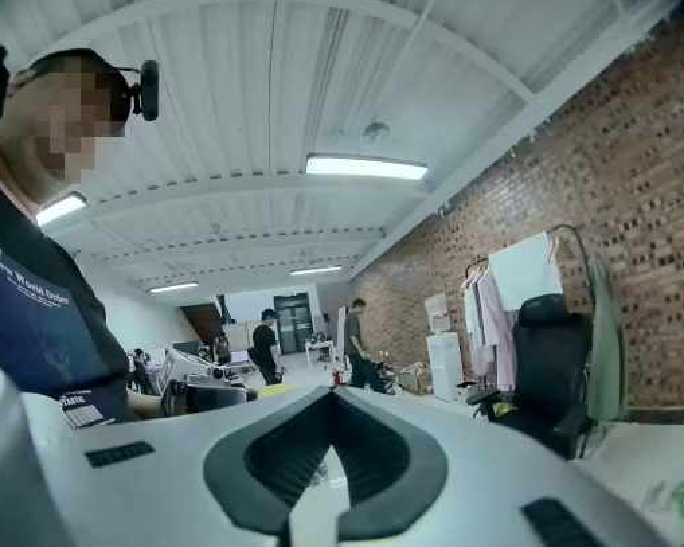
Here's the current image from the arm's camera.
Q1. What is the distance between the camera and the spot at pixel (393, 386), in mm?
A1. about 3014mm

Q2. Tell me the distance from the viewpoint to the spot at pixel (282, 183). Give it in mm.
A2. about 2028mm

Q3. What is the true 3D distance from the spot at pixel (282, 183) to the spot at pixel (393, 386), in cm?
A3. about 332.5cm

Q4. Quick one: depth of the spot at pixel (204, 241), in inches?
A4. about 116.0in

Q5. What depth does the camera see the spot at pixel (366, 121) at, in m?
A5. about 1.624m

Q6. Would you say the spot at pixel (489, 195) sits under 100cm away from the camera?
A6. no

